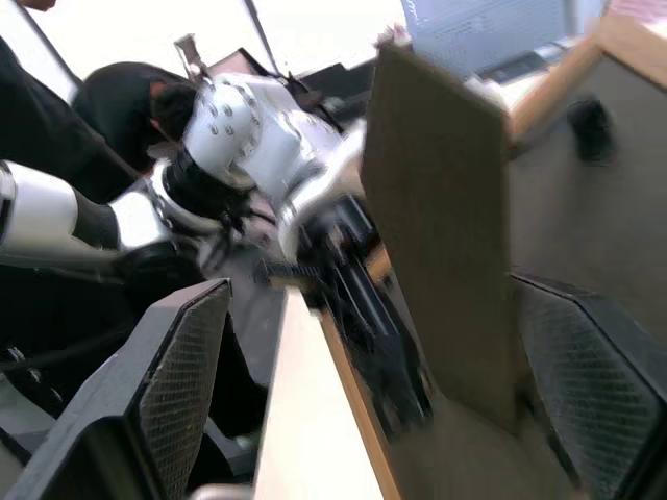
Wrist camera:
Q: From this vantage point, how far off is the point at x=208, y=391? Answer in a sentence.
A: The distance between the lens and the point at x=208, y=391 is 8.6 centimeters.
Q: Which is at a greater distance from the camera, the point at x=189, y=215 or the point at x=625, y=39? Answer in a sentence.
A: Depth comparison of the point at x=189, y=215 and the point at x=625, y=39: the farther is the point at x=189, y=215.
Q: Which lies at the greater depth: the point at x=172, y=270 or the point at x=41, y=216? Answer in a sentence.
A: Checking the point at x=172, y=270 against the point at x=41, y=216, the farther from the camera turns out to be the point at x=172, y=270.
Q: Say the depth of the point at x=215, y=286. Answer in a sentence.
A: The z-distance from the camera to the point at x=215, y=286 is 9.5 centimeters.
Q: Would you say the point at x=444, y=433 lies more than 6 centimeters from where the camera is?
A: Yes
